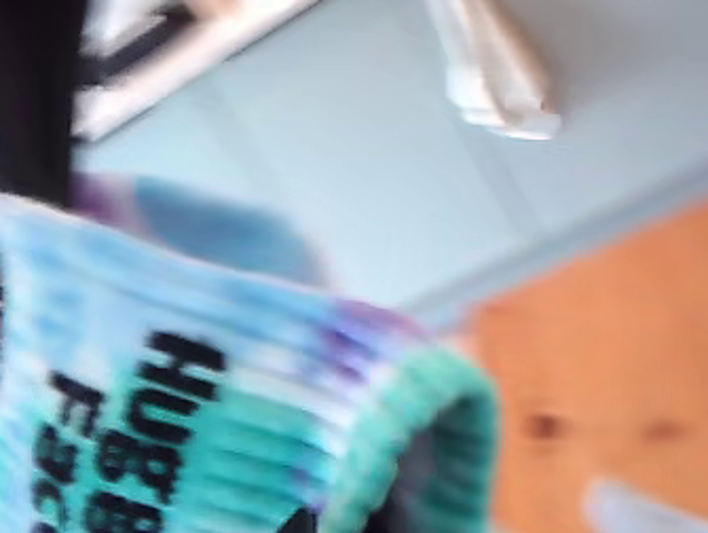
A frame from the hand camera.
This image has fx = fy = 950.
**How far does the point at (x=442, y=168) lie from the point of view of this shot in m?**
2.10

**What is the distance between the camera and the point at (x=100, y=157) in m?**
2.14

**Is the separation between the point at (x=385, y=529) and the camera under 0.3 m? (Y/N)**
Y.

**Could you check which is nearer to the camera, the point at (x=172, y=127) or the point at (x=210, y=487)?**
point at (x=210, y=487)

